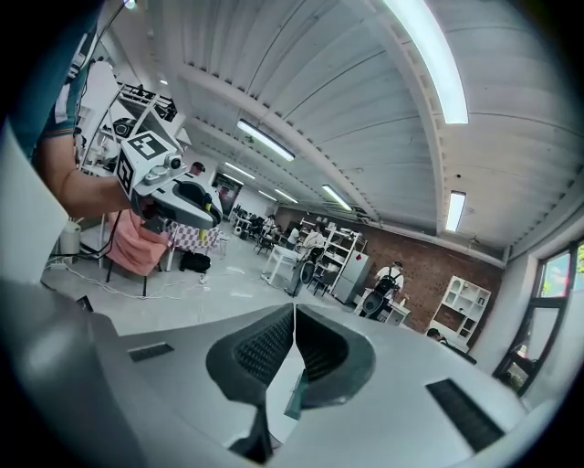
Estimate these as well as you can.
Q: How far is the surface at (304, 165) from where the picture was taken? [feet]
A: around 12.9 ft
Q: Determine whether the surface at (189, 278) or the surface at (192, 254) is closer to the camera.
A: the surface at (189, 278)
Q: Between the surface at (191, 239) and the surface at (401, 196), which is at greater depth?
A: the surface at (401, 196)
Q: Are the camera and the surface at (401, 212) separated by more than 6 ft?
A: yep
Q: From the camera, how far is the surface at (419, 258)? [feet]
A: around 10.7 ft
